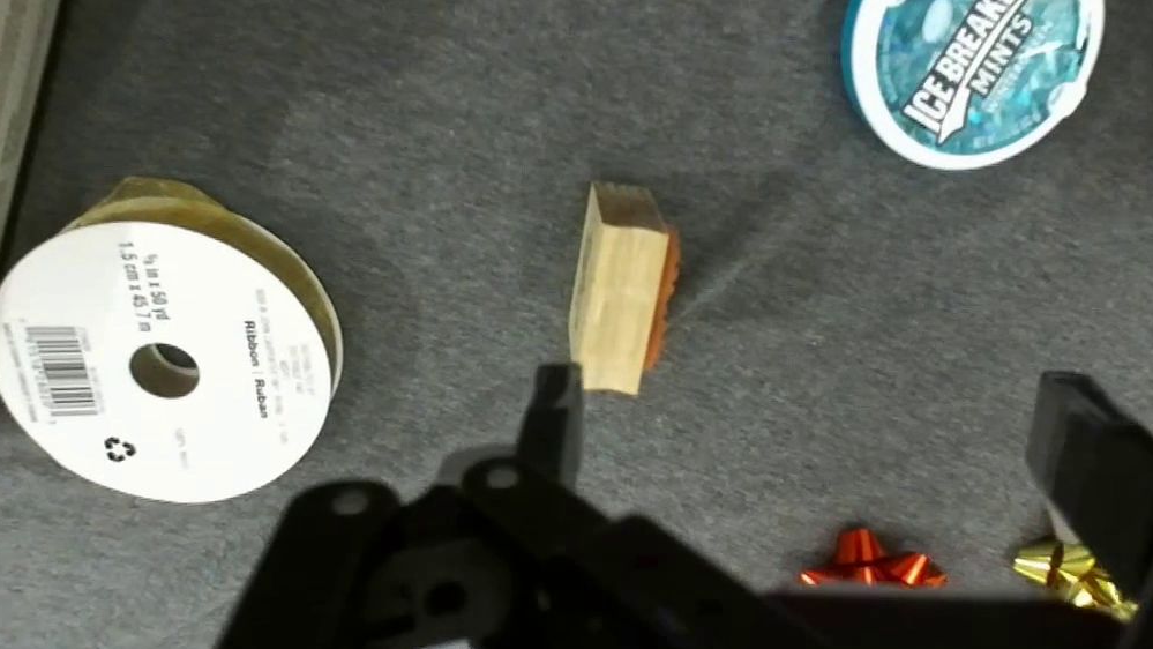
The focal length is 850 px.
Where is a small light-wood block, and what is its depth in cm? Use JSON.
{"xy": [618, 292], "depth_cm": 23.8}
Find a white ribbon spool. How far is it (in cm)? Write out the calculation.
Pixel: (169, 360)
Opposite edges: (72, 226), (267, 482)
Span in the image = √((267 - 72)² + (482 - 226)²) = 322 px
Real span ≈ 9.9 cm
Depth = focal length · real span / span in the image = 850 · 9.9 / 322 = 26.1 cm
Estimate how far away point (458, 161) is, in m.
0.268
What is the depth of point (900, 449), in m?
0.335
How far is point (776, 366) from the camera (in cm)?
31.2
